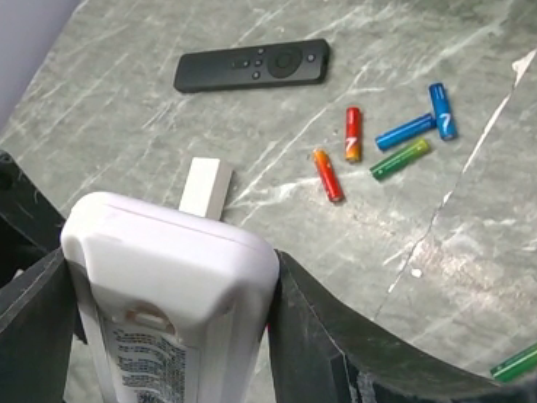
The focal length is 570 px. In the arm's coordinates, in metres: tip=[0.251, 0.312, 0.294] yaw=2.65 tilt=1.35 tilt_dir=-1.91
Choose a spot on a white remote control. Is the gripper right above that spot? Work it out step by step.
White remote control: at (173, 355)
Going straight down, the gripper lands at: (170, 262)
Offset right in the image ≈ 0.001 m
Offset up in the image ≈ -0.023 m
Image right, in the arm's axes = (cos(yaw), sin(yaw)) = (cos(2.65), sin(2.65)) = (-0.882, 0.472)
Image up, in the arm's axes = (-sin(yaw), cos(yaw)) = (-0.472, -0.882)
Move = offset right · image right + offset up · image up = 0.001 · (-0.882, 0.472) + (-0.023) · (-0.472, -0.882) = (0.010, 0.021) m
Goal = tip + move = (0.251, 0.312) + (0.010, 0.021) = (0.261, 0.333) m
Distance to move = √(0.010² + 0.021²) = 0.023 m
Lined up (within 0.02 m)? 0.023 ≥ 0.02, so no
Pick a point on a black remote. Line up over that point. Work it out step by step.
Black remote: at (251, 66)
Going straight down, the gripper lands at: (170, 262)
Offset right in the image ≈ -0.106 m, after correcting for the viewing angle (in raw pixels, the point is right of the landing spot)
Offset up in the image ≈ 0.268 m
Image right, in the arm's axes = (cos(yaw), sin(yaw)) = (cos(2.65), sin(2.65)) = (-0.882, 0.472)
Image up, in the arm's axes = (-sin(yaw), cos(yaw)) = (-0.472, -0.882)
Move = offset right · image right + offset up · image up = -0.106 · (-0.882, 0.472) + 0.268 · (-0.472, -0.882) = (-0.033, -0.286) m
Goal = tip + move = (0.251, 0.312) + (-0.033, -0.286) = (0.218, 0.026) m
Distance to move = √((-0.033)² + (-0.286)²) = 0.288 m
Lined up to begin with (within 0.02 m)? 0.288 ≥ 0.02, so no
